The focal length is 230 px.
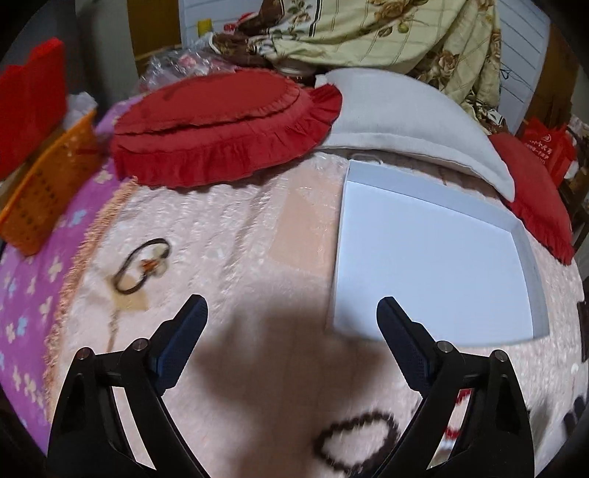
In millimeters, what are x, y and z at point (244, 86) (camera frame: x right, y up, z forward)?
(-70, 234, 281)

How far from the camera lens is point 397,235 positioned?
0.241m

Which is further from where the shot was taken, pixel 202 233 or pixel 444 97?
pixel 444 97

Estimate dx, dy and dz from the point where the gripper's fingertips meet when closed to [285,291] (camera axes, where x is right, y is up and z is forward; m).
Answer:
(-0.005, -0.011, 0.070)

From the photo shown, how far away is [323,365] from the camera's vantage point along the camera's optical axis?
165 millimetres

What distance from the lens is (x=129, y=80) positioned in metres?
0.803

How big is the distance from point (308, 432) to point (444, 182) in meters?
0.394

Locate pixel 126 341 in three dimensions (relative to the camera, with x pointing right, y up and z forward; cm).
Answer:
(-15.9, -9.7, 15.9)

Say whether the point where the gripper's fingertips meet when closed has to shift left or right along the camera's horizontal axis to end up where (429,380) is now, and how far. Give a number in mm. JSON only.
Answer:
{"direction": "right", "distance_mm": 49}

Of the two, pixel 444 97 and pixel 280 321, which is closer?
pixel 280 321

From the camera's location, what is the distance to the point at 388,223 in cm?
25.1

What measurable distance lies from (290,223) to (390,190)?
149 millimetres

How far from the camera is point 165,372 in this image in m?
0.063

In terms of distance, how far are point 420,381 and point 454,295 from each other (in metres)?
0.191

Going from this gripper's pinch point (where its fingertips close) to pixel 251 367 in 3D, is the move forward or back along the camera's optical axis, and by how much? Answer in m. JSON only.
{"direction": "forward", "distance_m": 0.031}

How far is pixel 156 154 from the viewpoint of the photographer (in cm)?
24.1

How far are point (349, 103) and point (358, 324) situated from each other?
29.8cm

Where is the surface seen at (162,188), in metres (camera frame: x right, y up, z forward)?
(-0.176, 0.073, 0.270)

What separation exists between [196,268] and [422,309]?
0.750 ft

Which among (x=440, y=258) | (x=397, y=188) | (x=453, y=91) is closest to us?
(x=440, y=258)

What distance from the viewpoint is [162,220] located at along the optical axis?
0.241 metres

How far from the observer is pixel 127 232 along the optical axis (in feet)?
0.751

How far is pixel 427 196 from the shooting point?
261 mm

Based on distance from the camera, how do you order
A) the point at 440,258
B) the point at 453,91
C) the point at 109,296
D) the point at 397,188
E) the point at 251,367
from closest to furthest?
the point at 251,367, the point at 109,296, the point at 440,258, the point at 397,188, the point at 453,91

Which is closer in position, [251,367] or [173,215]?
[251,367]

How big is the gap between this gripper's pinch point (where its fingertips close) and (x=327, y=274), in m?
0.089

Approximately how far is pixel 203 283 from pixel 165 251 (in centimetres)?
6.2
